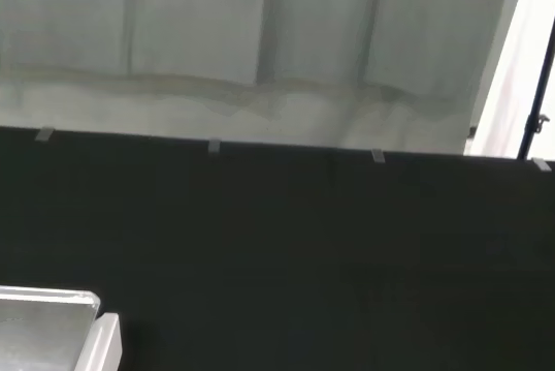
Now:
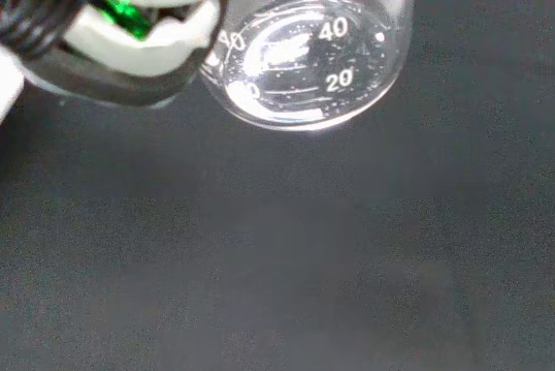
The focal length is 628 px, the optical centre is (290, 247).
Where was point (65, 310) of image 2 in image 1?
out of view
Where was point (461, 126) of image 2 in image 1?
[402, 332]
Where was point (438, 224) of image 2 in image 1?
out of view
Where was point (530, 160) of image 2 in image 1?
[449, 354]
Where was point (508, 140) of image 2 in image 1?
[434, 339]
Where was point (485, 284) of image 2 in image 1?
out of view
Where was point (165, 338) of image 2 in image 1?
out of view
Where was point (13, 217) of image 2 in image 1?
out of view
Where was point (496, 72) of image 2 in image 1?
[428, 282]
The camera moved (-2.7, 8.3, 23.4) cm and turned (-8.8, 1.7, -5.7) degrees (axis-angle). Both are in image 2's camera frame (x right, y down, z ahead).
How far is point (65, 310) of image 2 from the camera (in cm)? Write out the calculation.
Match in image 1: out of view, so can't triangulate
Estimated depth: about 27.6 cm
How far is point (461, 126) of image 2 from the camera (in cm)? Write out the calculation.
Match in image 1: (402, 332)
Lens distortion: small
Corrected for the turn = (402, 332) rotated by (8.8, -1.7, 5.7) degrees = (378, 245)
Shift in y = 245 - 126 = 119 px
Pixels from centre = 245 - 247 = -2 px
Depth = (focal length * move down - pixels from centre * move ahead) / shift = (628 * 8.3 - (-2) * 23.4) / 119 = (5212.4 - (-46.8)) / 119 = 5259.2 / 119 = 44.2 cm
